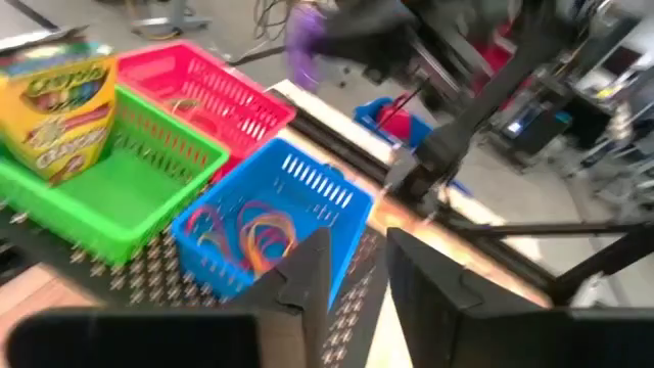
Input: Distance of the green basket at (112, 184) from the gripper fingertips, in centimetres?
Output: About 24.4 cm.
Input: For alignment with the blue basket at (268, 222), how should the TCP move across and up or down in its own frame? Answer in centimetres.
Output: In the end effector's frame, pointing the fingers straight at the blue basket at (268, 222) calls for a shift of 6.7 cm to the left and 7.8 cm down.
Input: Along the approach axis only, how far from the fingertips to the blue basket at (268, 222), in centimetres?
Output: 17.6 cm forward.
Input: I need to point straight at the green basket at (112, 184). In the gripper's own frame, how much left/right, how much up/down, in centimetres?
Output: Shift 18.7 cm to the left and 3.4 cm down.
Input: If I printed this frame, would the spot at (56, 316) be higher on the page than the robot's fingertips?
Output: No.
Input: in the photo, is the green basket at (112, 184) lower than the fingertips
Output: No.
